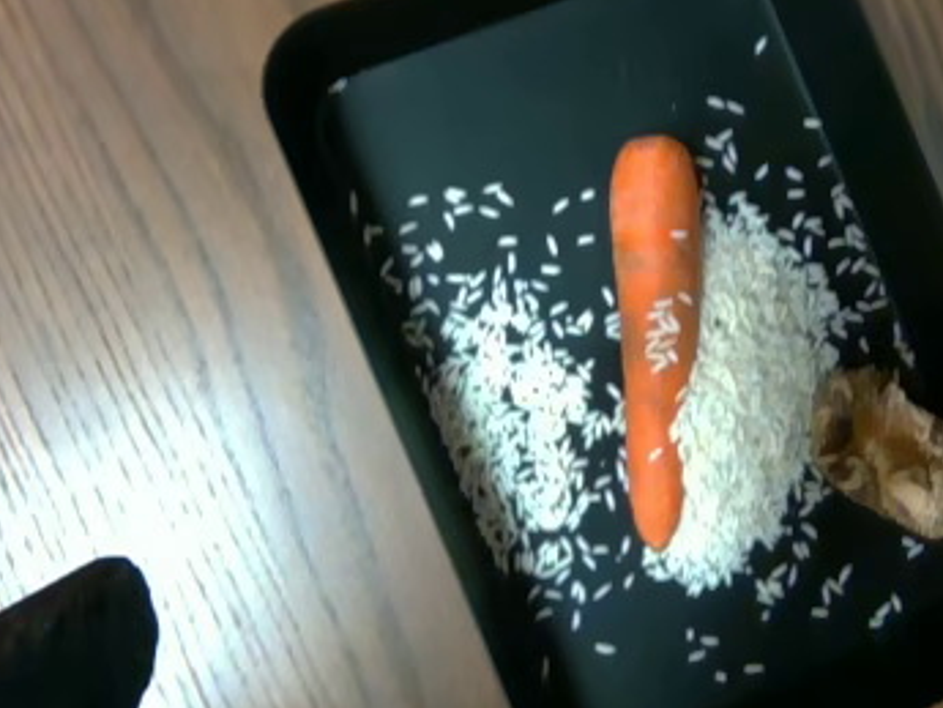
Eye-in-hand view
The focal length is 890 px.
Q: Splitting the image down the middle and listing items per half, on which half's list, left or right, does the carrot not appear?
A: Left
Q: Would it be wrong to say the carrot is in the right half of the picture?
A: No
